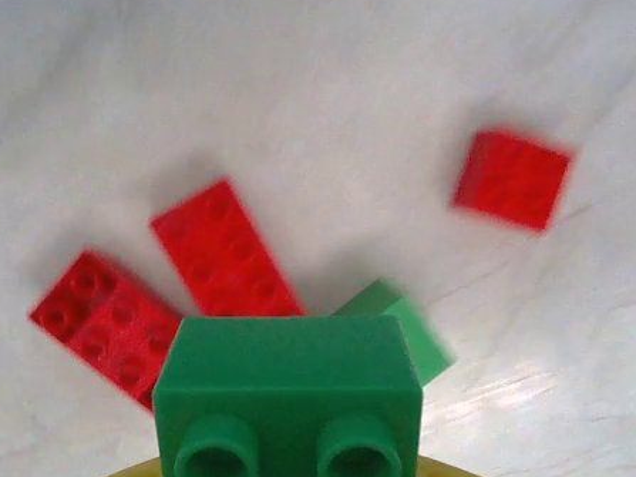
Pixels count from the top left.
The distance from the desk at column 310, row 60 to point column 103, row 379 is 143 millimeters.
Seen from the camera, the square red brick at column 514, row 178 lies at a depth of 204 millimeters.
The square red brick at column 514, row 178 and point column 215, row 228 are 107 millimeters apart.
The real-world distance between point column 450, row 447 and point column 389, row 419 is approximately 189 millimeters.
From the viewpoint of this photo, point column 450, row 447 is 233 millimeters away.
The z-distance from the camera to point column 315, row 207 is 213 millimeters.
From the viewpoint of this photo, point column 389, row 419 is 64 millimeters away.
